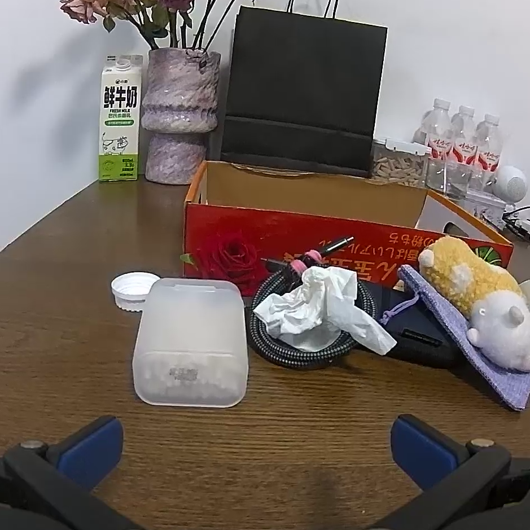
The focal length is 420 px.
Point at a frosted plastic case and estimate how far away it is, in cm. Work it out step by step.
Pixel: (191, 340)
Opposite edges: (136, 341), (246, 344)
Size in the image = √((246 - 136)² + (344 - 341)²) = 110 px
Real size ≈ 6.3 cm
Distance from the camera = focal length · real size / size in the image = 420 · 6.3 / 110 = 24.1 cm
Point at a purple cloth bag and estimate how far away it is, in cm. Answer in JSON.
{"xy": [493, 371], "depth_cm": 28.0}
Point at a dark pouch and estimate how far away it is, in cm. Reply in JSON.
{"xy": [420, 336], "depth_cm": 29.0}
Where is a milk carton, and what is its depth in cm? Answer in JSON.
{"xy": [118, 121], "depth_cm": 66.2}
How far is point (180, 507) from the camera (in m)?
0.181
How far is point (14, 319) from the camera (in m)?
0.298
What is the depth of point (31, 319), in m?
0.301
